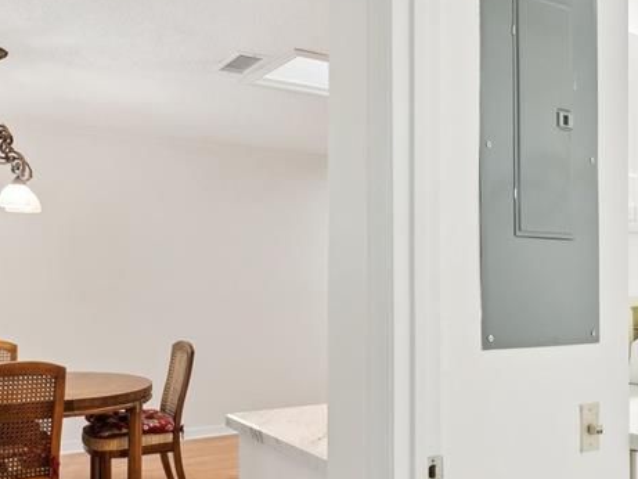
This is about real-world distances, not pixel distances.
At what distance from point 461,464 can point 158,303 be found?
4.44 m

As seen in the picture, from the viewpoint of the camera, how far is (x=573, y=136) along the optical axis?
167 cm

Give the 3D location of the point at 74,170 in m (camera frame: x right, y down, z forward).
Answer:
(-1.77, -0.49, 5.23)

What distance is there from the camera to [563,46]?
5.49 feet

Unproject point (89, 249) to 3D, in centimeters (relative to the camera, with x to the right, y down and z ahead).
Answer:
(-170, 8, 530)

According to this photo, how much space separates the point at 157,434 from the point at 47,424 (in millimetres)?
823

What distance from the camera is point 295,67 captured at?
4064 mm

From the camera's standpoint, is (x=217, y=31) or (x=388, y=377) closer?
(x=388, y=377)

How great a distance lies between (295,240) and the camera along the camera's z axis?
627 cm

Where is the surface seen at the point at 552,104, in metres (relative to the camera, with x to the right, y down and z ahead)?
(0.52, -0.30, 1.64)

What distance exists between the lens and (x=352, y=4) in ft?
4.71

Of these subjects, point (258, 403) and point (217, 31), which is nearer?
point (217, 31)

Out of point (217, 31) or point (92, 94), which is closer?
point (217, 31)

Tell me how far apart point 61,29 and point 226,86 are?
3.77 ft

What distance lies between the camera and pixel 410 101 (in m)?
1.33

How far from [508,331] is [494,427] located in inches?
7.9

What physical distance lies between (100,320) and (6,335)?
66 cm

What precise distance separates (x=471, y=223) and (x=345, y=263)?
27 cm

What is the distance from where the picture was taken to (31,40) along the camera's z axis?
3408 millimetres

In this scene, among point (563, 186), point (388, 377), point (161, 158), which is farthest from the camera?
point (161, 158)

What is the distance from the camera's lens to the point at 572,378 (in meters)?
1.63

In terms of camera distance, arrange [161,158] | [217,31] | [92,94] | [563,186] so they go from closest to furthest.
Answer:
[563,186] < [217,31] < [92,94] < [161,158]

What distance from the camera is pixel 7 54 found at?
11.8 feet
